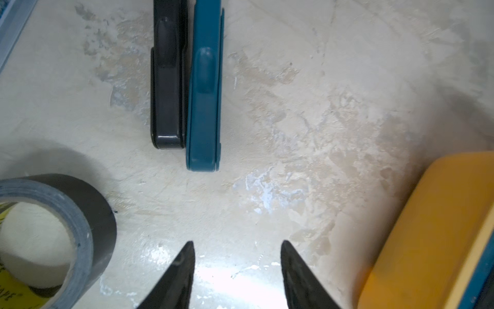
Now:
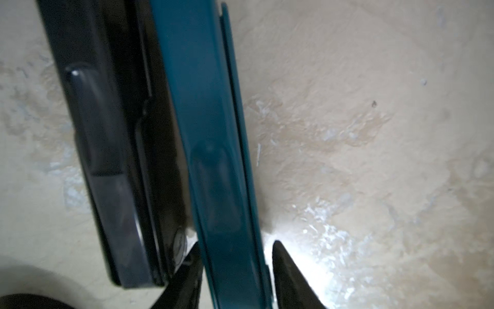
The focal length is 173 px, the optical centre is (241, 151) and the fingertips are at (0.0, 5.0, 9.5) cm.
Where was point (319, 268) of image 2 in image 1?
[271, 157]
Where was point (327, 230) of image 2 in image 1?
[273, 131]
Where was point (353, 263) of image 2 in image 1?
[289, 154]
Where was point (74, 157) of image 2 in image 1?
[125, 73]
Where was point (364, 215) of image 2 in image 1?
[292, 123]
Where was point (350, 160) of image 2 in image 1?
[282, 91]
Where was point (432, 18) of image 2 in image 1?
[310, 30]
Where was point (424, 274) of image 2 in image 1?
[328, 163]
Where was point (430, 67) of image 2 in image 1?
[313, 50]
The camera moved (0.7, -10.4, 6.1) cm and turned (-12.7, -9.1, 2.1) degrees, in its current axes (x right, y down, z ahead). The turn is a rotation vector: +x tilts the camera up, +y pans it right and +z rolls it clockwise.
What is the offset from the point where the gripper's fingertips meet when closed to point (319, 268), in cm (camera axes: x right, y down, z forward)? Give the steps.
Match in image 1: (271, 157)
Lens distortion: small
Corrected for the turn = (271, 157) rotated by (12.7, 9.1, -2.1) degrees = (301, 116)
Parallax in y = 116 − 268 = -152 px
Pixels from centre = 116 − 151 = -35 px
Depth = (focal length × move down − pixels from centre × move ahead) / parallax = (173 × (-10.4) − (-35) × 6.1) / (-152) = (-1799.2 − (-213.5)) / (-152) = -1585.7 / (-152) = 10.4 cm
Right of the camera ≈ 4.8 cm
Down from the camera ≈ 6.6 cm
Offset = (right, down, depth) − fingertips = (4.8, 6.6, 10.4) − (0.0, 5.0, 9.5) = (4.8, 1.6, 0.9) cm
Would the fingertips close on that exact spot? no
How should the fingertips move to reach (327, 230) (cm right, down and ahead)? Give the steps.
Match in image 1: (273, 131)
Lens distortion: small
Corrected for the turn = (273, 131) rotated by (12.7, 9.1, -2.1) degrees = (304, 87)
Parallax in y = 87 − 230 = -143 px
Pixels from centre = 87 − 151 = -64 px
Depth = (focal length × move down − pixels from centre × move ahead) / parallax = (173 × (-10.4) − (-64) × 6.1) / (-143) = (-1799.2 − (-390.4)) / (-143) = -1408.8 / (-143) = 9.9 cm
Right of the camera ≈ 4.9 cm
Down from the camera ≈ 4.3 cm
Offset = (right, down, depth) − fingertips = (4.9, 4.3, 9.9) − (0.0, 5.0, 9.5) = (4.9, -0.7, 0.4) cm
Would the fingertips close on that exact spot? maybe
